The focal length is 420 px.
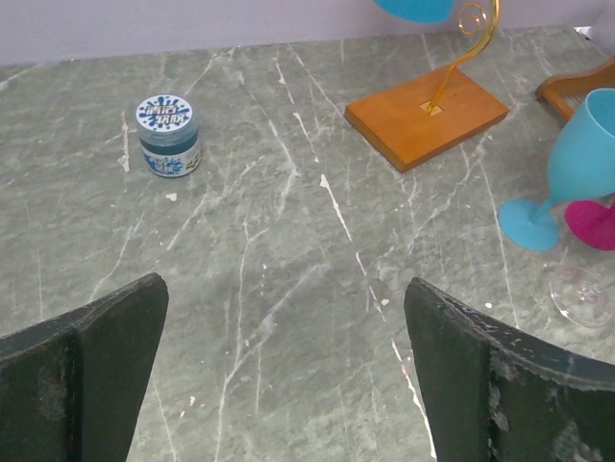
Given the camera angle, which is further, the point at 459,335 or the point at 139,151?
the point at 139,151

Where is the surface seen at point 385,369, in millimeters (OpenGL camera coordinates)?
(73, -129, -387)

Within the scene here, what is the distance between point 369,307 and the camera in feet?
1.376

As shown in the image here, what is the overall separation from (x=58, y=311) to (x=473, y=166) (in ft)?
1.664

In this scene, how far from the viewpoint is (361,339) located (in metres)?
0.399

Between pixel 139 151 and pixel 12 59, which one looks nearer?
pixel 139 151

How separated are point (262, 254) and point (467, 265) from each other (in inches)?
8.91

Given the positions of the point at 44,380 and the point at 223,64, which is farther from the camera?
the point at 223,64

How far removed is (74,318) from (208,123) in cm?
46.8

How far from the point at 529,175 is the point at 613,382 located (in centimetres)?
56.7

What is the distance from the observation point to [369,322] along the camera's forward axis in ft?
1.345

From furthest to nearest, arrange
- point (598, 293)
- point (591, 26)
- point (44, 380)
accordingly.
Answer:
point (591, 26)
point (598, 293)
point (44, 380)

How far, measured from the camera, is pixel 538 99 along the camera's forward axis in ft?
2.134

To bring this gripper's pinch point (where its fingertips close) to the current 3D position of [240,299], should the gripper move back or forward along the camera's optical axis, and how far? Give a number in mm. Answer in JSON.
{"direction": "forward", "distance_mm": 258}

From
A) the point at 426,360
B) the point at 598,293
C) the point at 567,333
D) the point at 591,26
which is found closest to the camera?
the point at 426,360

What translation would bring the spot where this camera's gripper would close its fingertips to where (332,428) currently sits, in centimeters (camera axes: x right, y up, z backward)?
(2.9, -15.0, -20.3)

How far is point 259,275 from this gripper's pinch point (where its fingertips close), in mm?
279

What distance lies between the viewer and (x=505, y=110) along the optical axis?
0.594m

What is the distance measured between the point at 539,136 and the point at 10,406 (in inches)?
26.75

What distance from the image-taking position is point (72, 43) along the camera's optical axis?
562mm

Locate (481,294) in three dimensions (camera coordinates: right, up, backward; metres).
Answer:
(0.186, -0.067, -0.443)

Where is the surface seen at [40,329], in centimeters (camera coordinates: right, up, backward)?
(-6.1, -2.3, -9.3)

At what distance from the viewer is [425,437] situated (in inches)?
14.08

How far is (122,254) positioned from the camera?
0.418 m

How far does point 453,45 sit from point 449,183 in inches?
12.58

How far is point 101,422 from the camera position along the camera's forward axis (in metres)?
0.100

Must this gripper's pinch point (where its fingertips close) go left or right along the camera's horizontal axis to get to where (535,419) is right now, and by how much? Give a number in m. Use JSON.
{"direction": "right", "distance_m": 0.045}
